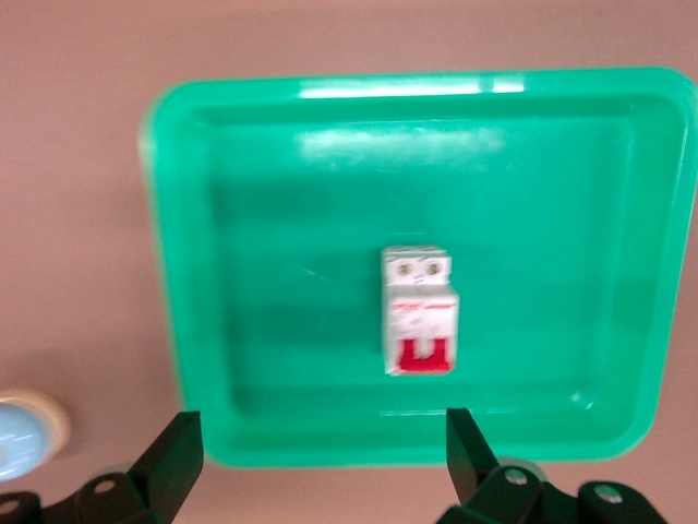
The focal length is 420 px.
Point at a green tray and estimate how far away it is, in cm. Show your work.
Position in the image: (251, 328)
Edge pixels: (418, 74), (429, 464)
Span in pixels = √((429 - 418)² + (464 - 74)²) = 390 px
Physical span ≈ 26.2 cm
Distance = focal length × physical span / span in pixels = 420 × 26.2 / 390 = 28.2 cm
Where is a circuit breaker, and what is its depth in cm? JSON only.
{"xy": [419, 310], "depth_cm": 23.5}
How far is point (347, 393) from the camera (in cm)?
32.4
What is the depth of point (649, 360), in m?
0.288
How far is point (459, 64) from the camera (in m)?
0.265
